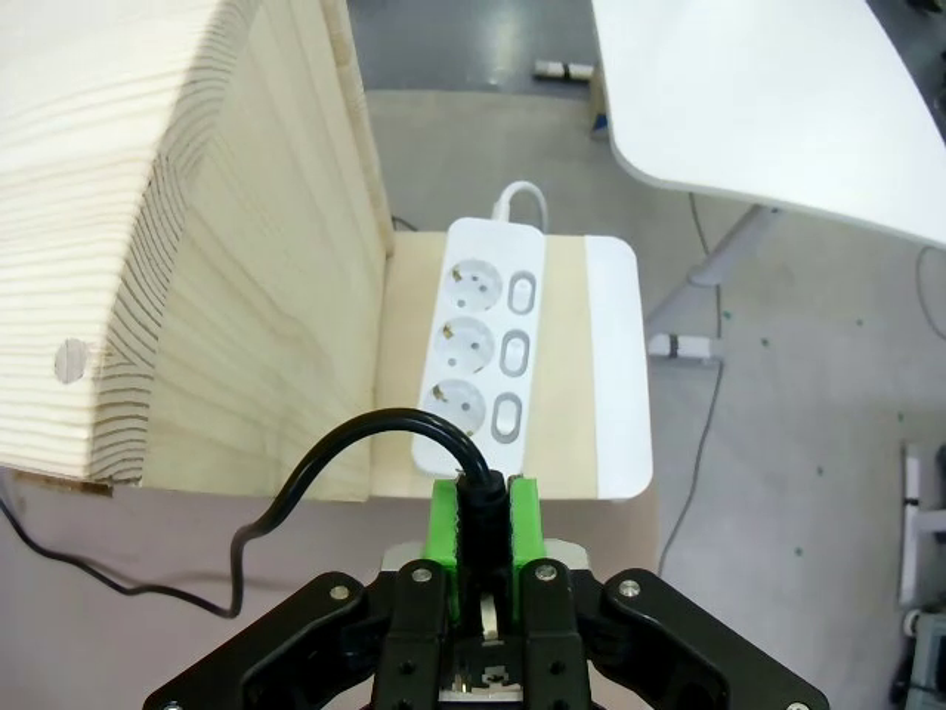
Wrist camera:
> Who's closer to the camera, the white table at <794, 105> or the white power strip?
white power strip
